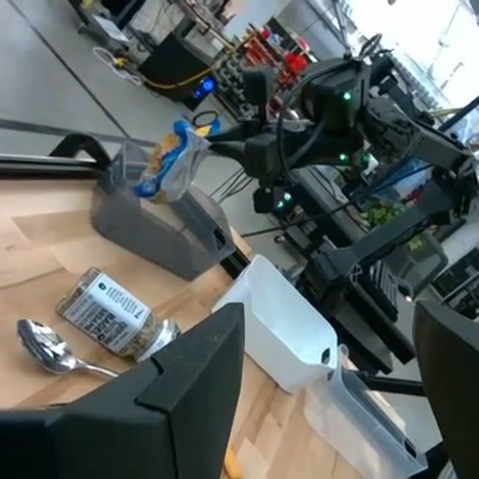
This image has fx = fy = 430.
The range from the camera to the barcode label near (107, 312) is 16.3 inches.
To fit around the barcode label near (107, 312), the fingers should spread 2.4 inches.
